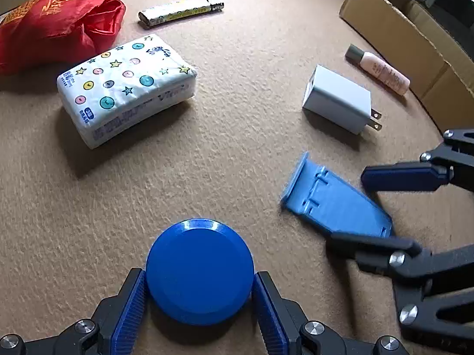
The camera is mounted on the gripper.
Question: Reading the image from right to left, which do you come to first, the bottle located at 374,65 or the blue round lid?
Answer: The bottle.

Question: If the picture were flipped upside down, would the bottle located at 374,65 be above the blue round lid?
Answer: No.

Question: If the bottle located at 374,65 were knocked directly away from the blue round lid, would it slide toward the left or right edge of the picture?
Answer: Right.

